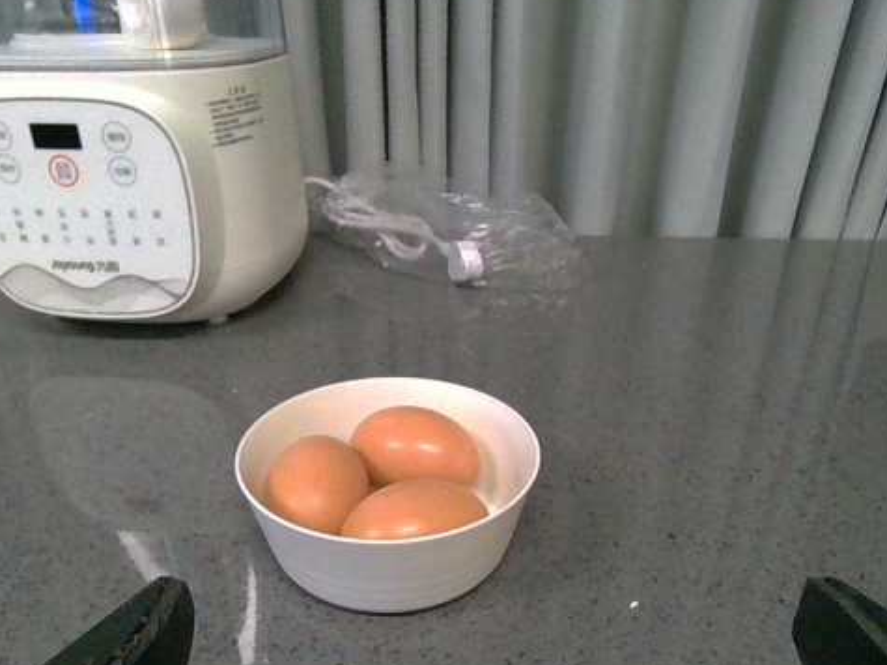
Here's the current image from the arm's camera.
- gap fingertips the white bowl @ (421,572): 158 mm
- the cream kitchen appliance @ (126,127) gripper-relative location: 176 mm left, 9 mm up, 371 mm forward
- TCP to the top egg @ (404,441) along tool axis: 190 mm
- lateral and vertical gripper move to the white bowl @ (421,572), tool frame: 8 mm left, 100 mm down
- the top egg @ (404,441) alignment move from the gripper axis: 15 mm left, 89 mm down
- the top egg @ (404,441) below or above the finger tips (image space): above
